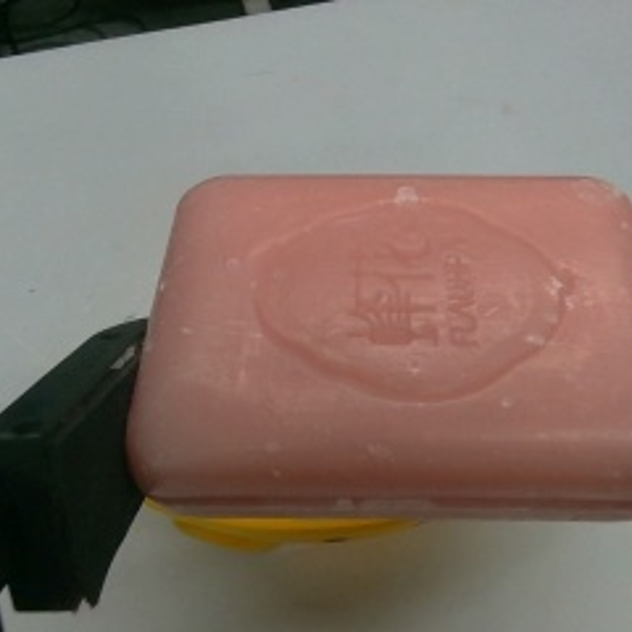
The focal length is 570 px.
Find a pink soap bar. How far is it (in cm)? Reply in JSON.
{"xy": [412, 364], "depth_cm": 7.4}
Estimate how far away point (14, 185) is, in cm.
25.9
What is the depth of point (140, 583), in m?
0.172
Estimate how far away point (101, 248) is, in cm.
23.9
